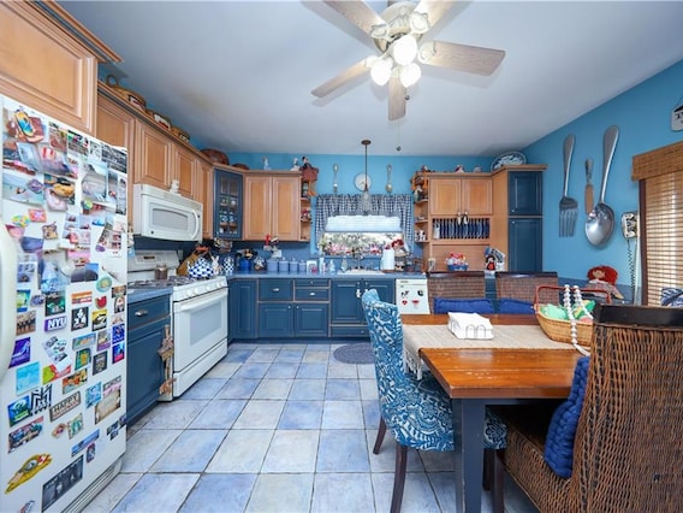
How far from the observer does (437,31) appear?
1.69 meters

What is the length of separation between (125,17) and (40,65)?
78 cm

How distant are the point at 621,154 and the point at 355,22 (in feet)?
8.50

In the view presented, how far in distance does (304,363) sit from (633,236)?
316 centimetres

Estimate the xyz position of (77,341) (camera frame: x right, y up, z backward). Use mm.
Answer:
(-1124, -361, -1167)

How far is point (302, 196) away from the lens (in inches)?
145

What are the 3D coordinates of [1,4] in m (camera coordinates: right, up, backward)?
(-1.29, 0.96, -1.05)

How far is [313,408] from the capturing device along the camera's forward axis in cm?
202

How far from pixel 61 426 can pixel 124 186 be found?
3.64 ft

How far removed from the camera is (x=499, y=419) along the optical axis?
1101mm

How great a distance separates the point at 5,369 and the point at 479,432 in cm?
159

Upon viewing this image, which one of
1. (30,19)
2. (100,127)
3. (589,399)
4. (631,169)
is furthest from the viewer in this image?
(631,169)

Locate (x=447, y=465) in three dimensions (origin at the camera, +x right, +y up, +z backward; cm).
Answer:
(61, -119, -151)

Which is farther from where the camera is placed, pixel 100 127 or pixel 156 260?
pixel 156 260

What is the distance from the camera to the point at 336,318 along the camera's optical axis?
335cm

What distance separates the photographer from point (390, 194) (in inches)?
154

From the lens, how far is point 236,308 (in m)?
3.29

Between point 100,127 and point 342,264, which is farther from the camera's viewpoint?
point 342,264

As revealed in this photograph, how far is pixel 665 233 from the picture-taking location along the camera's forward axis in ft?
6.38

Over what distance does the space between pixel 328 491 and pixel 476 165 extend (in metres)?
4.12

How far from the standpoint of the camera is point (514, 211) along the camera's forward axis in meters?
3.30

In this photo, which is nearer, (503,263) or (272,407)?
(272,407)

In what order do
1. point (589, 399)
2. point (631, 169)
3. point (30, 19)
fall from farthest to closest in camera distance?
point (631, 169)
point (30, 19)
point (589, 399)
